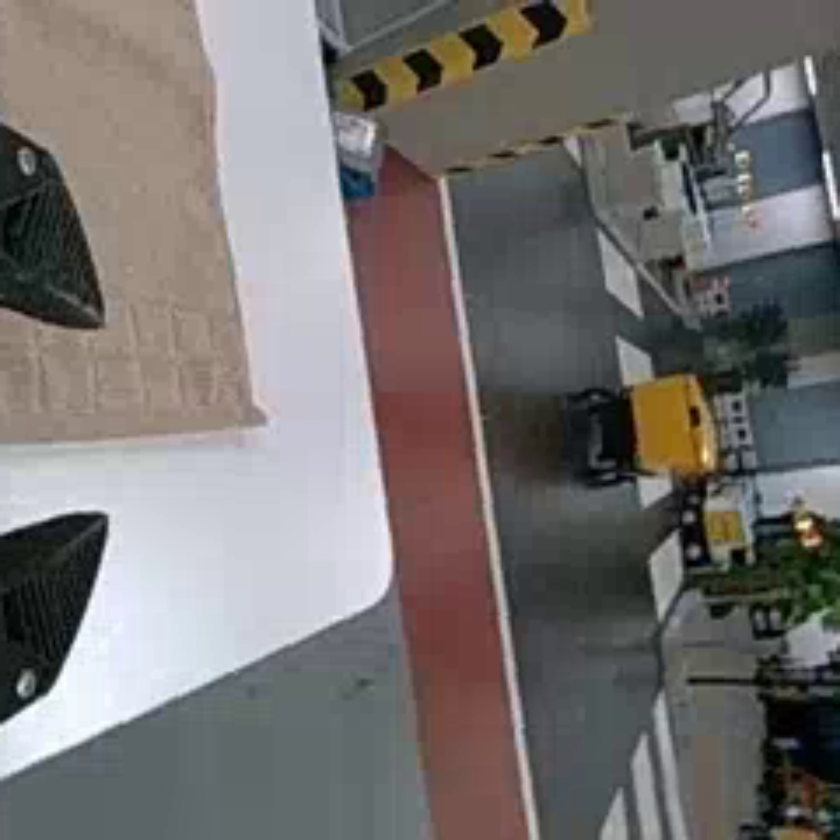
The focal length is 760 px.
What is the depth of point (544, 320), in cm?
441.8
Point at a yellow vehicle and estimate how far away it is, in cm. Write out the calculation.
Position in the image: (642, 428)
Opposite edges: (634, 386), (648, 469)
Size in the image = √((648 − 634)² + (469 − 386)²) = 84 px
Physical size ≈ 50.1 cm
Distance = focal length × physical size ÷ size in the image = 760 × 50.1 ÷ 84 = 453.3 cm
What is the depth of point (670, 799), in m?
5.25
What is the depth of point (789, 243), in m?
12.32
